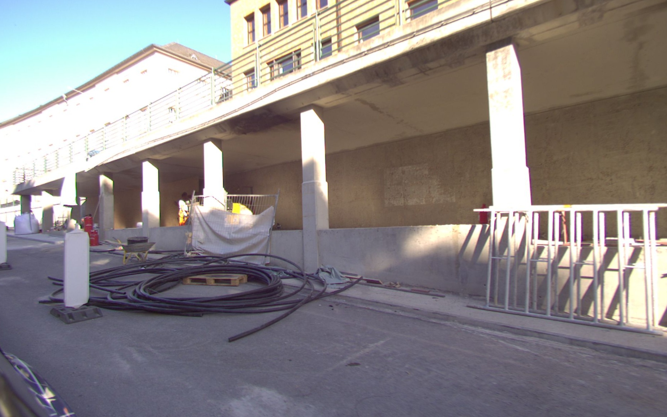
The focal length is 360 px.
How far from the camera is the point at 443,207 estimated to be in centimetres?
1113

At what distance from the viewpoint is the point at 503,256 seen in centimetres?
536

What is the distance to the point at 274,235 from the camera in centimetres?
887

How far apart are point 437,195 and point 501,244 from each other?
5.92 m

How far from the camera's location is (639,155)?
8.29 meters

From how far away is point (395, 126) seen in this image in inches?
420

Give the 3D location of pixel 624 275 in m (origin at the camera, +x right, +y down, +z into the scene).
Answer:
(3.70, 0.83, 4.70)

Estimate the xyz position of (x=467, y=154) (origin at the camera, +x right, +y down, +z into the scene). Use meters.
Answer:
(3.93, -1.56, 10.70)

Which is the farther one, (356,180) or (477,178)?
(356,180)

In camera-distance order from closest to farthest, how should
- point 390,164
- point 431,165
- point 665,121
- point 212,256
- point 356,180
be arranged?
point 665,121 → point 212,256 → point 431,165 → point 390,164 → point 356,180

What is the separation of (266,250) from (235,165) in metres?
7.66

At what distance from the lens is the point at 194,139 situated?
1096 cm

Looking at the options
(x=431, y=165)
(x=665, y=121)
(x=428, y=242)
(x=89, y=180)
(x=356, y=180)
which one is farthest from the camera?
(x=89, y=180)

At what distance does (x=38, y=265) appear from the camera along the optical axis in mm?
9803

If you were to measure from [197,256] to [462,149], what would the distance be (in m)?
8.37

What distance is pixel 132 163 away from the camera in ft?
45.6

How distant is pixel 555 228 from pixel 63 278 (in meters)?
9.49

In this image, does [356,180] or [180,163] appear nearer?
[356,180]

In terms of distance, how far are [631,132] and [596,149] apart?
27.6 inches

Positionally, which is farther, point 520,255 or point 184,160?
point 184,160

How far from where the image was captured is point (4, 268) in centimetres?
887

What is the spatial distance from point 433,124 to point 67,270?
10507 millimetres

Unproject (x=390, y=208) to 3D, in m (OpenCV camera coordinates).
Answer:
(1.94, -0.01, 12.28)
